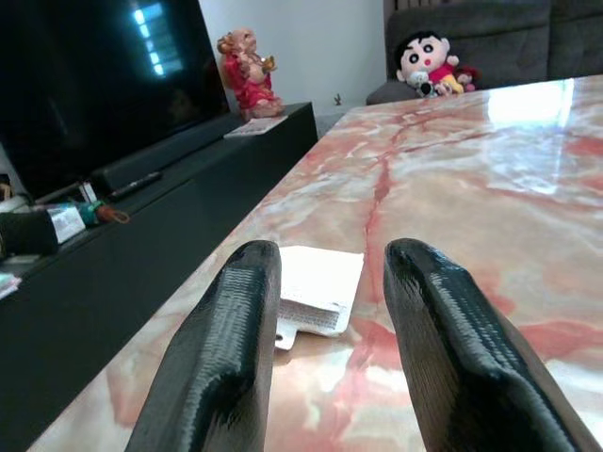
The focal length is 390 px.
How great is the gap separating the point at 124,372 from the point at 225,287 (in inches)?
9.18

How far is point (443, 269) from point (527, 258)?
24.4 cm

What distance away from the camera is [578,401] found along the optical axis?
17.9 centimetres

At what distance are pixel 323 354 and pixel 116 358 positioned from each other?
0.151m

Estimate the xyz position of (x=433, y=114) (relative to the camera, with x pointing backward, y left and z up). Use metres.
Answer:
(-0.698, -0.238, 0.199)

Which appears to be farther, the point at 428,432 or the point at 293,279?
the point at 293,279

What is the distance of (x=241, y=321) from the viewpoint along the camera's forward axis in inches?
2.45

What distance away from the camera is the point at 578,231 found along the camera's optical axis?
0.967 ft

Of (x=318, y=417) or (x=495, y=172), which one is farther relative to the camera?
(x=495, y=172)

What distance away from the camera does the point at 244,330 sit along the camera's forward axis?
61 millimetres

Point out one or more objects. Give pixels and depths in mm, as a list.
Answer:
- white tissue (317, 287): 260 mm

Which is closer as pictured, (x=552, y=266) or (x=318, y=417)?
(x=318, y=417)

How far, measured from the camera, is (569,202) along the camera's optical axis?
1.098 ft

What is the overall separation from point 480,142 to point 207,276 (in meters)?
0.400

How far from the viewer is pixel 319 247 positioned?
13.76 inches

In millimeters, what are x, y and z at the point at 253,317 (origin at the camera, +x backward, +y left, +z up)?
(-63, 8, -16)

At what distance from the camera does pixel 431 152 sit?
520 millimetres

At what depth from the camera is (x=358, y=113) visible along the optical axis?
82.2 centimetres
